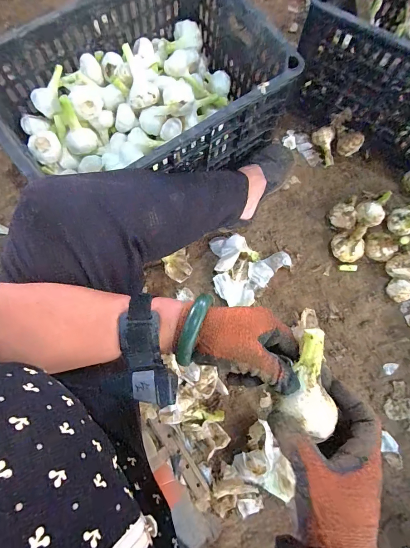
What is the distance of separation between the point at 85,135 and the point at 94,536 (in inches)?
21.66

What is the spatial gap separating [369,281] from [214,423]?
1.344ft

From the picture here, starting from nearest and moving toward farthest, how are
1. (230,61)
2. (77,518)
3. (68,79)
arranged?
1. (77,518)
2. (68,79)
3. (230,61)

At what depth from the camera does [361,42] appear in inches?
19.49

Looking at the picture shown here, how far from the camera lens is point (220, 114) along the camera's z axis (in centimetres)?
43.8

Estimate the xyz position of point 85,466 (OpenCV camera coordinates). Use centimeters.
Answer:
(-7.2, 11.6, 18.1)

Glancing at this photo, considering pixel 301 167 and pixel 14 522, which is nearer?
pixel 14 522

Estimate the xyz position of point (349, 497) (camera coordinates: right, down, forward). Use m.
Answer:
(0.107, 0.165, 0.223)

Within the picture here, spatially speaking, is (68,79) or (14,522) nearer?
(14,522)

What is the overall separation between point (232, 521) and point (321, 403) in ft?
1.355

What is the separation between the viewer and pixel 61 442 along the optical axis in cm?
17.8

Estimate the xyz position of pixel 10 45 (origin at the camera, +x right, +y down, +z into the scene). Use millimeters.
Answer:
(-299, -351, 463)

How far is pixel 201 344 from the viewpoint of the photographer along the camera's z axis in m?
0.272

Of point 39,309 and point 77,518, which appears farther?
point 39,309

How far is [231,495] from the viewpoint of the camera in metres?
0.526

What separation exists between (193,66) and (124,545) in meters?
0.694

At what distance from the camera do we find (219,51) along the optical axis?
22.91 inches

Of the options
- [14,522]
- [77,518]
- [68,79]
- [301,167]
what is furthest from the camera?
[301,167]

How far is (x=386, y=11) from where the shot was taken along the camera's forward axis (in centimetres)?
64.1

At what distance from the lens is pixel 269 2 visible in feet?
2.442

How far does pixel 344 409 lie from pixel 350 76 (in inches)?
22.63

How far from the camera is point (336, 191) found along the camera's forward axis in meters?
0.642

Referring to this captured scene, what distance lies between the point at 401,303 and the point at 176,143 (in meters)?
0.515
